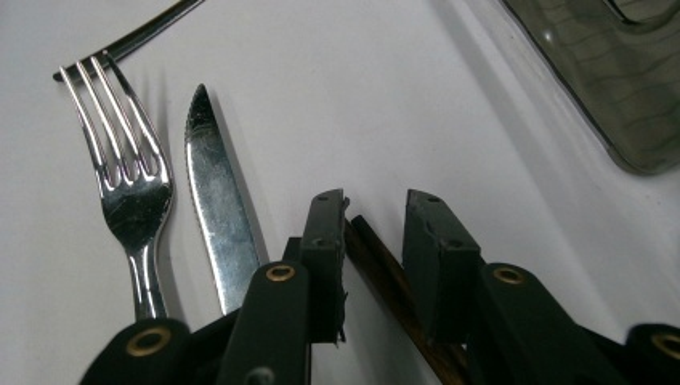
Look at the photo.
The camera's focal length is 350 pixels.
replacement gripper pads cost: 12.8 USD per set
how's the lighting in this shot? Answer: a bit dim, soft shadows
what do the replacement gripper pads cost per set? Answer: 12.8 USD
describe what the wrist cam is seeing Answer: A black two-jaw gripper over a white surface with a fork, a knife, dark stick-like items and part of a smoky translucent container in the top right corner.
If you measured from the camera, would the point located at (377, 257) or point (566, 81) be closer? Answer: The closer one is the point located at (377, 257).
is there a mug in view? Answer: no, no mug
